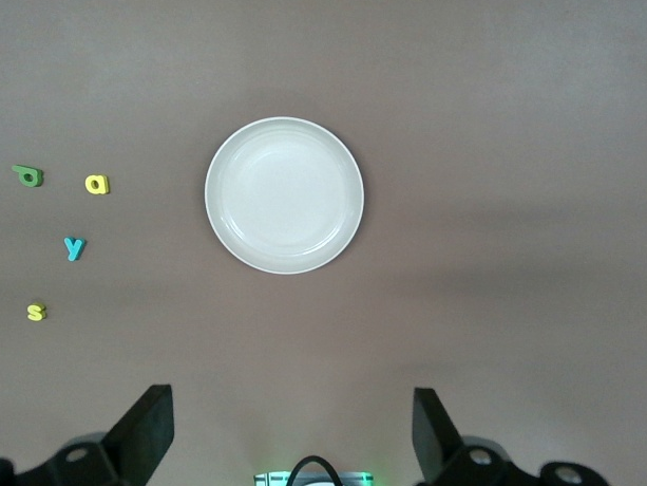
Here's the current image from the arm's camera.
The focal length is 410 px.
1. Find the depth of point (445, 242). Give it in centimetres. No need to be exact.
55
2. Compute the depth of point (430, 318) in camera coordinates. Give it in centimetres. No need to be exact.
58
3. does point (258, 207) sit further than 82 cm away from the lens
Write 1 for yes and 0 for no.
0
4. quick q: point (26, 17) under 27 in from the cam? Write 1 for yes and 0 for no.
1
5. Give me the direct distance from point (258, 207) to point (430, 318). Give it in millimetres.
288
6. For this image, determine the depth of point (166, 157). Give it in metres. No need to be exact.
0.52
